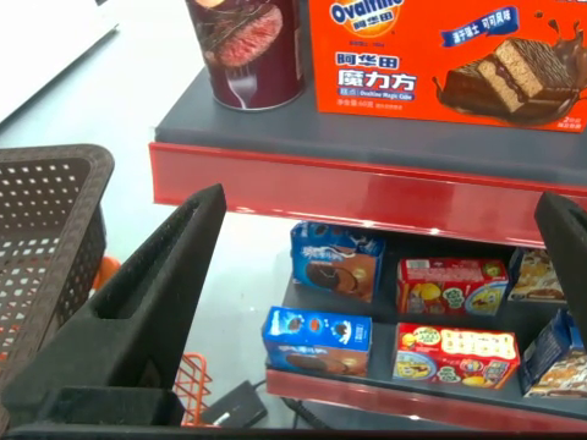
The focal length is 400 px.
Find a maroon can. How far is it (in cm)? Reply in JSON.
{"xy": [246, 28], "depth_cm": 23.2}
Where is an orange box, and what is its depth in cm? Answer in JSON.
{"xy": [508, 62], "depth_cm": 22.4}
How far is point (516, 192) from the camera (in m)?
0.23
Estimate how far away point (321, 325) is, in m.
0.49
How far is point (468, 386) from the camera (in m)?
0.52
